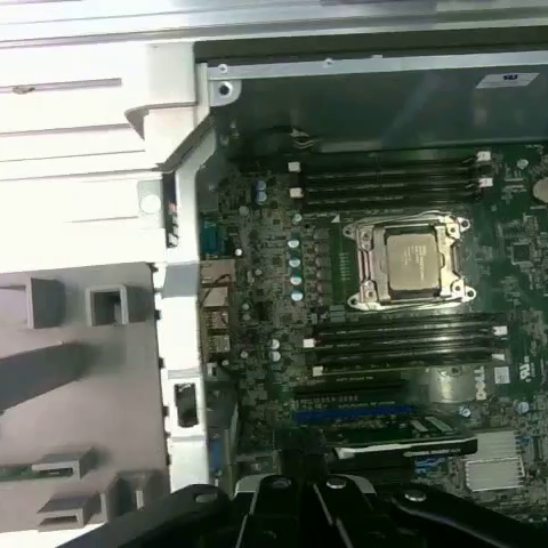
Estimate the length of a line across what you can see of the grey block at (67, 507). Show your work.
True size ≈ 2.6 cm
Opposite edges: (67, 494), (68, 527)
Apparent size = sqrt((68 - 67)^2 + (527 - 494)^2) = 33 px
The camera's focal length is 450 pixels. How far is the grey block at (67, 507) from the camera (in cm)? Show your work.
Distance = focal length * true size / apparent size = 450 * 2.6 / 33 = 35.5 cm
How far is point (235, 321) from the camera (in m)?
0.353
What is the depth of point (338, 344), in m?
0.355
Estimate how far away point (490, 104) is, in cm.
28.2
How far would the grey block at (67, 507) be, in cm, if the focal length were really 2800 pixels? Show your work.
Distance = focal length * true size / apparent size = 2800 * 2.6 / 33 = 220.6 cm
